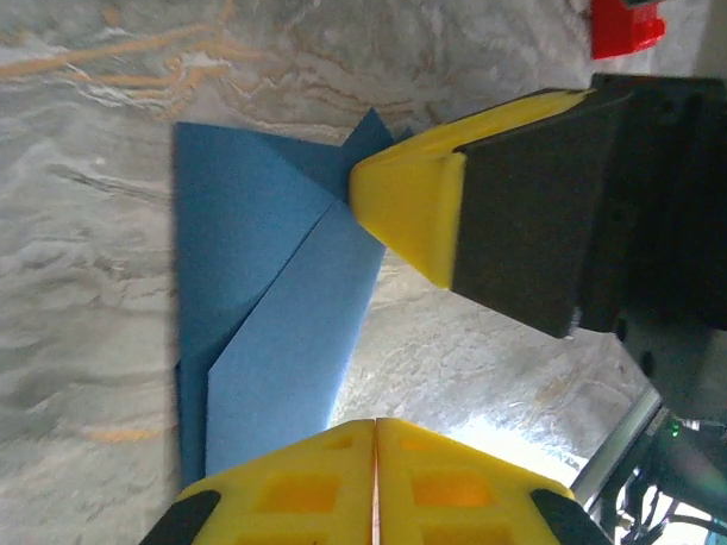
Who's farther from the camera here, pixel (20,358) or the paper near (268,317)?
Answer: the paper near (268,317)
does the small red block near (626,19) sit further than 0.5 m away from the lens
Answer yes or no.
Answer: no
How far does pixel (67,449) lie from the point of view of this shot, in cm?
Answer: approx. 9.9 cm
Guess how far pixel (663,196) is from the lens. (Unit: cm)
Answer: approx. 10.8 cm
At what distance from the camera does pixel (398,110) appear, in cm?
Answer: approx. 14.7 cm
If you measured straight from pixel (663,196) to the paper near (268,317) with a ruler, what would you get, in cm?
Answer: approx. 10.2 cm
